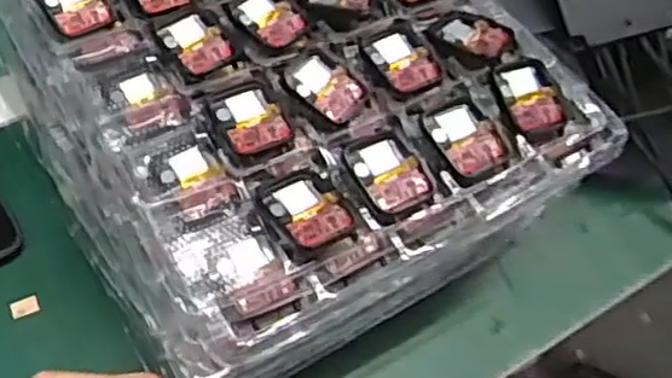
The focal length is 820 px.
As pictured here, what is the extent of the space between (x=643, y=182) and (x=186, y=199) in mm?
336

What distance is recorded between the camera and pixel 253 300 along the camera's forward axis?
1.270ft

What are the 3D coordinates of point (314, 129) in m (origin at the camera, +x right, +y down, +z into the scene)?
(-0.012, -0.031, 0.430)

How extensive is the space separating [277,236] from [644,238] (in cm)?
32.1

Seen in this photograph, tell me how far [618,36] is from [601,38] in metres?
0.010

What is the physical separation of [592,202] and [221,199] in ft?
1.012

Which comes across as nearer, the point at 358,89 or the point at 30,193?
the point at 358,89

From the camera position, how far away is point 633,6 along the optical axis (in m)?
0.579

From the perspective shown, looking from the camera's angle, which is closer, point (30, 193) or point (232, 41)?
point (232, 41)

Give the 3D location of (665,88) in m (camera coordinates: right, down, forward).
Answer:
(0.222, -0.072, 0.606)

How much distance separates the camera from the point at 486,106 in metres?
0.466

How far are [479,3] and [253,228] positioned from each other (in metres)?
0.217

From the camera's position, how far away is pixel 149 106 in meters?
0.420

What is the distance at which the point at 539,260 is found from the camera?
22.17 inches

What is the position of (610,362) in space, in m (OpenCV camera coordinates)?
(0.423, 0.268, 1.432)

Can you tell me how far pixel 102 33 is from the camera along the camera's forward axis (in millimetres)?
439

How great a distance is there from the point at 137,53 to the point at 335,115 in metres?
0.115

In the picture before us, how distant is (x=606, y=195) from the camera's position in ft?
1.994

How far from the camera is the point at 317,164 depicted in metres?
0.419

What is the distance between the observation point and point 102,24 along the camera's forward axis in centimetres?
43.9
